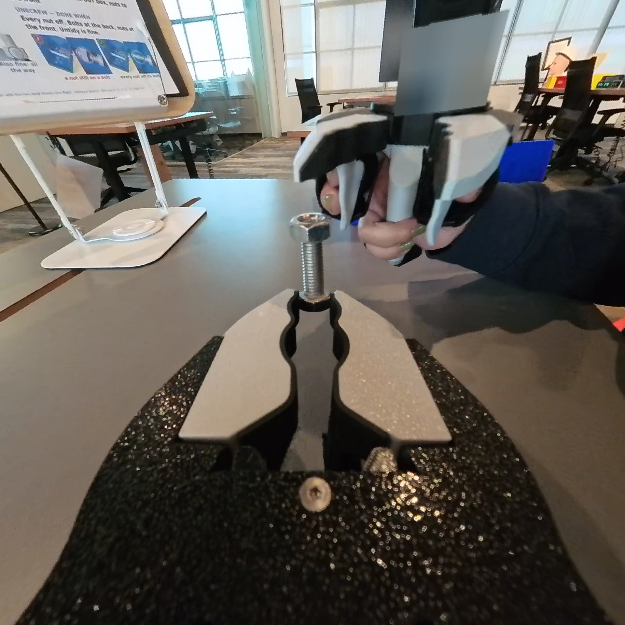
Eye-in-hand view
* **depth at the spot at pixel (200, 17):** 4749 mm.
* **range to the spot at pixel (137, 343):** 240 mm.
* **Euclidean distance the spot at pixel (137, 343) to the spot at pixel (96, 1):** 424 mm.
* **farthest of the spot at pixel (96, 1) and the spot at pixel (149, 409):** The spot at pixel (96, 1).
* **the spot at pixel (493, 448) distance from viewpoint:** 61 mm.
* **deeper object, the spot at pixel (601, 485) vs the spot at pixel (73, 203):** The spot at pixel (73, 203).
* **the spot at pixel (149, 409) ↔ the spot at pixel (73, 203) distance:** 2869 mm.
